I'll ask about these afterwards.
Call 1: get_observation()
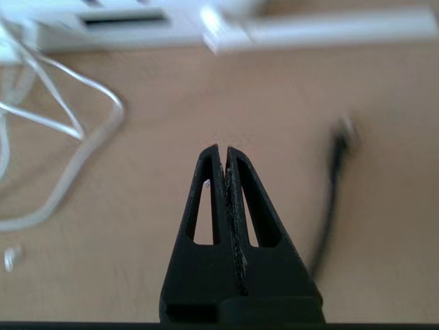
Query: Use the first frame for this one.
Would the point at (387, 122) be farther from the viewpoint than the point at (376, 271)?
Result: Yes
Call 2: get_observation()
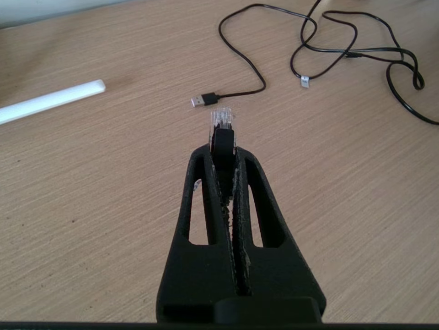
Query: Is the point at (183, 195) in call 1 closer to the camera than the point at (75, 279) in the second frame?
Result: Yes
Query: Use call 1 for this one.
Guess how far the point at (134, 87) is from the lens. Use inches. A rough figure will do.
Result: 8
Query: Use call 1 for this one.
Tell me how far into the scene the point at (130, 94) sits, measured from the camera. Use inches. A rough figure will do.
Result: 8
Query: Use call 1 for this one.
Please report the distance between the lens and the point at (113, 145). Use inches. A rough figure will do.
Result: 7
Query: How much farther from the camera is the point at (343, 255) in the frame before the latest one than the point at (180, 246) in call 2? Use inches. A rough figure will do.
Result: 3
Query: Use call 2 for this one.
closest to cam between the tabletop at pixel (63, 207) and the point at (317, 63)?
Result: tabletop at pixel (63, 207)
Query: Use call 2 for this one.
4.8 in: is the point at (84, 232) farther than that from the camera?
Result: Yes
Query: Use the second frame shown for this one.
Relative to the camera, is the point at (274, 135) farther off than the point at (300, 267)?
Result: Yes
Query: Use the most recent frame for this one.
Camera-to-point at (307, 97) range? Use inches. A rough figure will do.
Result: 15
